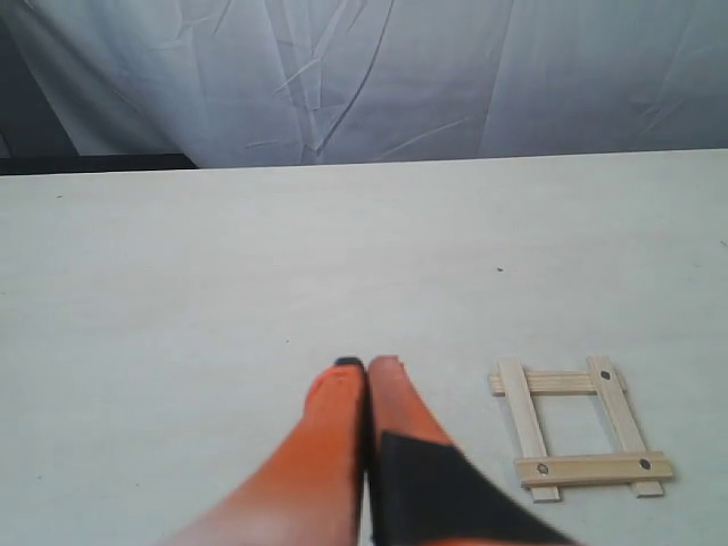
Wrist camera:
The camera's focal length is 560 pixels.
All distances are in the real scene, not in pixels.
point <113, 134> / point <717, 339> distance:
0.867 m.
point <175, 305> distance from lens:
0.500 m.
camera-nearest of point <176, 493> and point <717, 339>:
Point <176, 493>.
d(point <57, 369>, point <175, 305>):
0.102 m.
